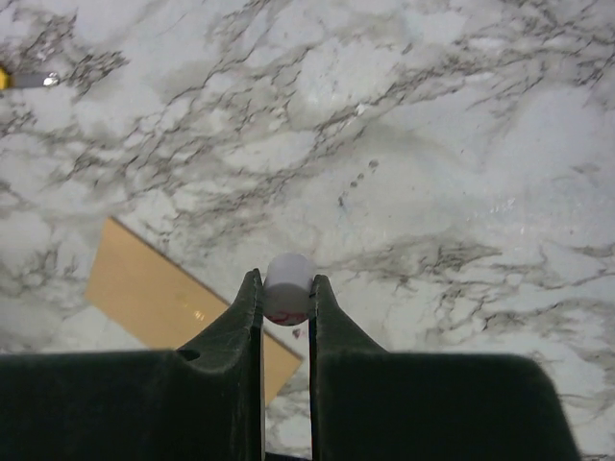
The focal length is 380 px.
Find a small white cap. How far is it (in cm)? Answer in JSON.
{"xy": [287, 284], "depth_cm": 13.3}
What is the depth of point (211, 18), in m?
0.26
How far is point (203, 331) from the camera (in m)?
0.09
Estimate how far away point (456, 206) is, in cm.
24.6
